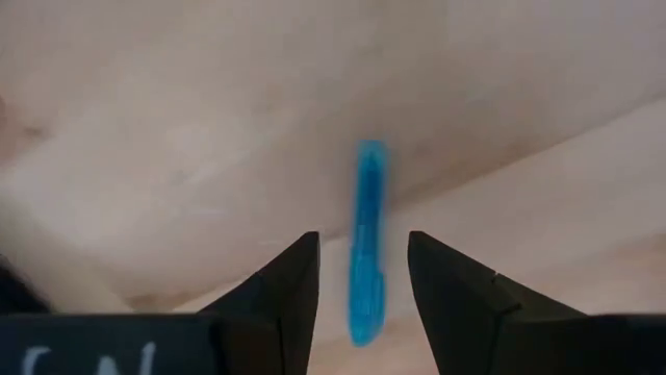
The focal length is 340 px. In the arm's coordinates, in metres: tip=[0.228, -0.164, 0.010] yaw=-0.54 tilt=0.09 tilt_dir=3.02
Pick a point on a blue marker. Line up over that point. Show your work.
Blue marker: pixel (366, 274)
Spot straight below the gripper: (366, 217)
Gap right in the picture ≈ 0.002 m
Gap up in the picture ≈ -0.026 m
Picture right, in the arm's axes = (cos(yaw), sin(yaw)) = (cos(-0.54), sin(-0.54)) = (0.858, -0.514)
Picture up, in the arm's axes = (-sin(yaw), cos(yaw)) = (0.514, 0.858)
Move = gap right × picture right + gap up × picture up = 0.002 × (0.858, -0.514) + (-0.026) × (0.514, 0.858) = (-0.012, -0.023) m
Goal = tip + move = (0.228, -0.164) + (-0.012, -0.023) = (0.216, -0.187) m
Distance to move = √((-0.012)² + (-0.023)²) = 0.026 m
Lined up already (within 0.02 m)? 0.026 ≥ 0.02, so no
